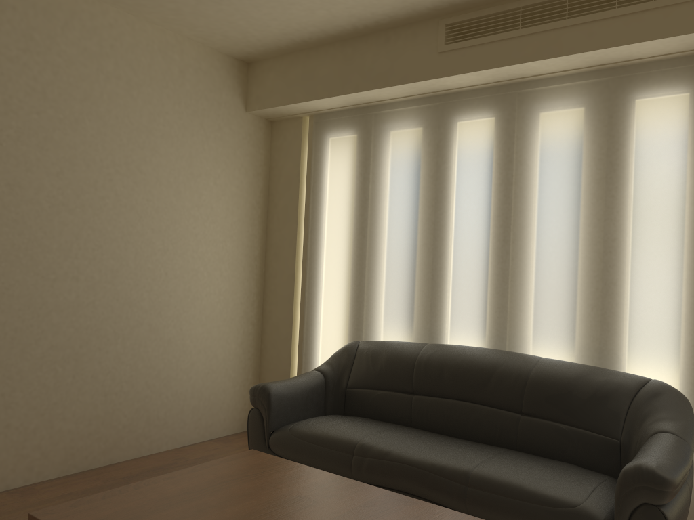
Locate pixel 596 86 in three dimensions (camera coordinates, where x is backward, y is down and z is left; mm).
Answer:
(-3497, -1012, -1453)

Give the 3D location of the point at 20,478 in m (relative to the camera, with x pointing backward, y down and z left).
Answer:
(-3.52, 1.28, 1.91)

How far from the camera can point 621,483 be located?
2380 millimetres

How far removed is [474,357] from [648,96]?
175 centimetres

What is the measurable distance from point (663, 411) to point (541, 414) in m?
0.57

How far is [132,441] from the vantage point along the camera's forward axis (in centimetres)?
411

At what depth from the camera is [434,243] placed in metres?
4.10

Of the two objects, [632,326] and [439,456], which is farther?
[632,326]

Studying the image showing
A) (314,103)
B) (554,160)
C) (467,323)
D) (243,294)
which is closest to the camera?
(554,160)

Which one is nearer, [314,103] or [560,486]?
[560,486]

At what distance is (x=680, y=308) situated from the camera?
10.5 feet

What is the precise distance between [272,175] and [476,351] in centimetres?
240

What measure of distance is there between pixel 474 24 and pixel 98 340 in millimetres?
3095

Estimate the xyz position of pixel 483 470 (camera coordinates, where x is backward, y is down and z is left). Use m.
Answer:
(-2.78, 0.98, -0.63)

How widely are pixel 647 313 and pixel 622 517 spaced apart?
1293 millimetres

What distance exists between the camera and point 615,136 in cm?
343

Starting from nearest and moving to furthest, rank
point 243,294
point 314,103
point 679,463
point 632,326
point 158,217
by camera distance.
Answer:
point 679,463
point 632,326
point 158,217
point 314,103
point 243,294

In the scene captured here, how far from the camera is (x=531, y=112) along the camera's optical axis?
373 centimetres

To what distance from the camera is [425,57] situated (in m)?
3.87

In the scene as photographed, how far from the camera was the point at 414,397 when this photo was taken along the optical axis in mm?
3638

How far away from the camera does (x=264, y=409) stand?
3.56 meters

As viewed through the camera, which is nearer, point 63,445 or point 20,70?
point 20,70

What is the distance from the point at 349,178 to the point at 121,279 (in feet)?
5.84
